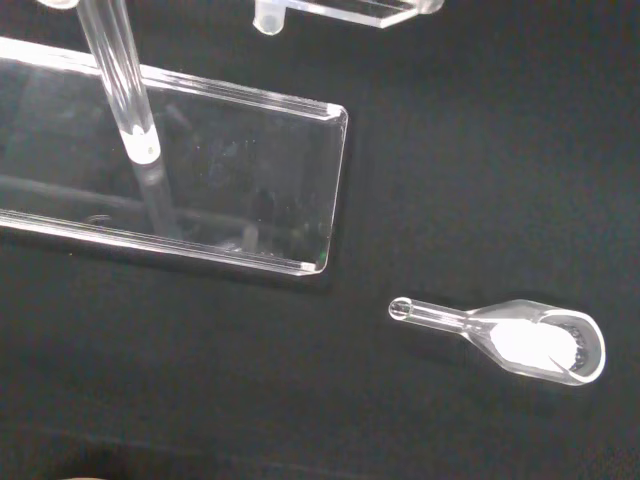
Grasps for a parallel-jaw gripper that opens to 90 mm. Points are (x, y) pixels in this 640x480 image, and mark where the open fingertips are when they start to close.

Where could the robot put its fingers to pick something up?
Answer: [[533, 382], [552, 286]]

